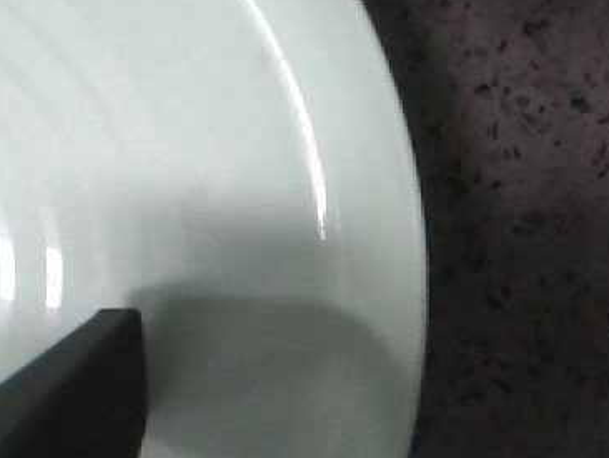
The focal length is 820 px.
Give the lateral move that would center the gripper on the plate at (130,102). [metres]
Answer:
0.040 left
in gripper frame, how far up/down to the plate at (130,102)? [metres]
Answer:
0.035 up
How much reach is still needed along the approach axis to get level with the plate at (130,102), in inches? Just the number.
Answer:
0.8
